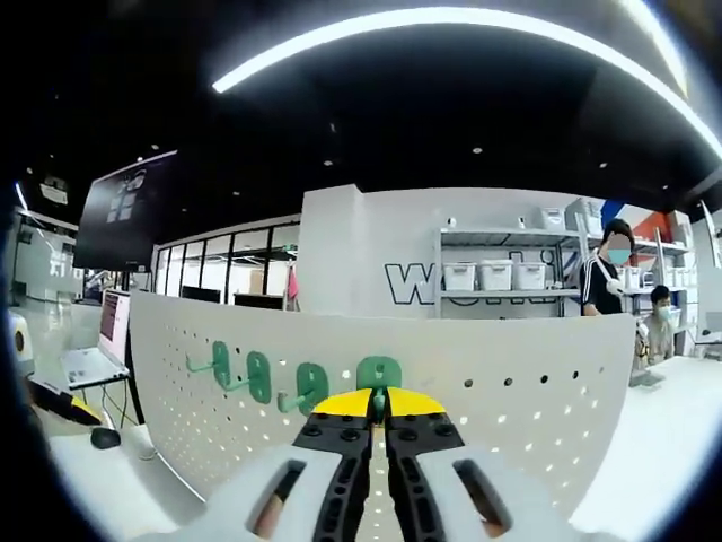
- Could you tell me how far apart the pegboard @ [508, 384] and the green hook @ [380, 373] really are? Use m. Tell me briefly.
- approx 0.08 m
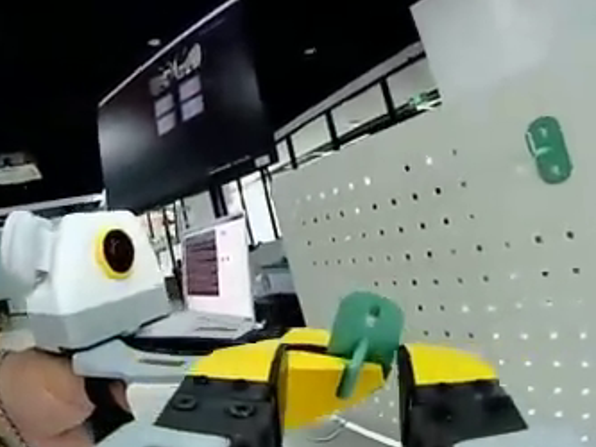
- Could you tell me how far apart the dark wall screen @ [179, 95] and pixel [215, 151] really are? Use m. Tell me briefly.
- approx 0.17 m
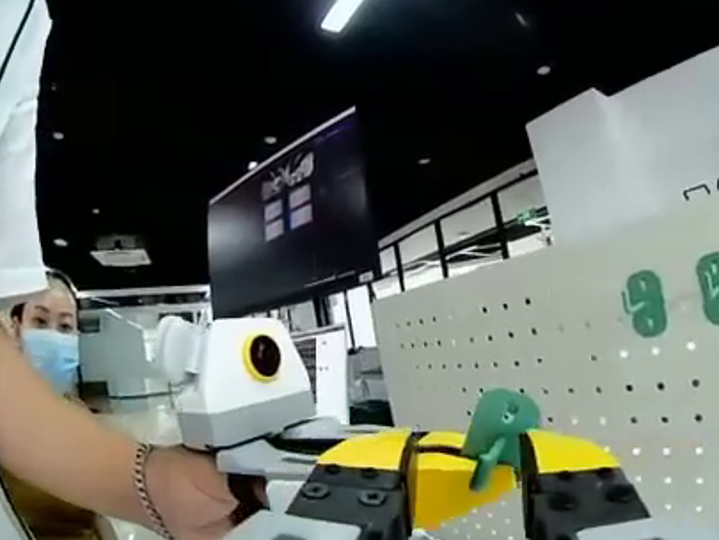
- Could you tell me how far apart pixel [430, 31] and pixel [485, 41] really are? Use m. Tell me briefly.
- approx 0.40 m
